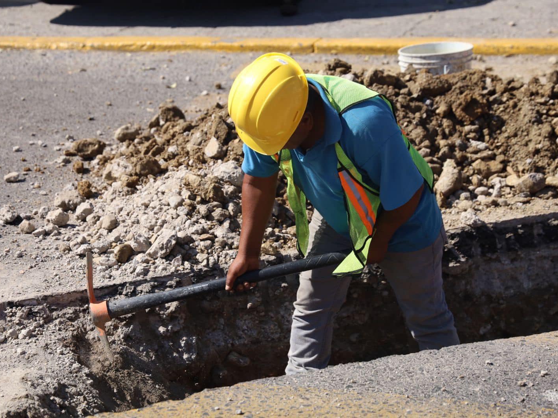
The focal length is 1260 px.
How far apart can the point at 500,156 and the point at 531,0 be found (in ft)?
28.1

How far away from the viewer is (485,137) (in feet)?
29.3

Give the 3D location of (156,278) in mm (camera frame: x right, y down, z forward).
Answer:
(-662, 376, 6772)

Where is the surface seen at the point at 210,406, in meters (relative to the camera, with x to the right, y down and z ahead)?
(-0.26, 0.76, 4.81)

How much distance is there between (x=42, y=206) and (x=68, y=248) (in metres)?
0.84

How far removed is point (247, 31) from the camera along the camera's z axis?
1586 centimetres

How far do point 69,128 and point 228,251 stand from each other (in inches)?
150

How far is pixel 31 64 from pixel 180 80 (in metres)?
2.46

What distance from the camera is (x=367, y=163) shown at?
4.81 m

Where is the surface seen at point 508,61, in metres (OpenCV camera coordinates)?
(2.33, -1.50, 12.71)

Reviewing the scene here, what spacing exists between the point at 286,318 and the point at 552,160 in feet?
7.71

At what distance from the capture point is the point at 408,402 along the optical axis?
4668mm

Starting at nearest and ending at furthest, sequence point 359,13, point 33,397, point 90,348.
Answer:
1. point 33,397
2. point 90,348
3. point 359,13

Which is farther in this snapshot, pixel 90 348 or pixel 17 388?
pixel 90 348

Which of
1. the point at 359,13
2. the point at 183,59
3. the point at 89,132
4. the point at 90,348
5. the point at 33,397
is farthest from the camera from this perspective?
the point at 359,13

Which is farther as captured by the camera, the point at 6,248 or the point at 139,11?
the point at 139,11

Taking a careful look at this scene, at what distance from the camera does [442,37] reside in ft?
46.7

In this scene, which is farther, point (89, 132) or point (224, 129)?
point (89, 132)

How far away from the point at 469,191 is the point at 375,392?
3742 mm

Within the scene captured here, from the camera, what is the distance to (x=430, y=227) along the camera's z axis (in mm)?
5526

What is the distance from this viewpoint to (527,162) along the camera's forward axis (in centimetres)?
853

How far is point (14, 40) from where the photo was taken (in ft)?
52.0

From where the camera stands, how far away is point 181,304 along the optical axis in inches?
271
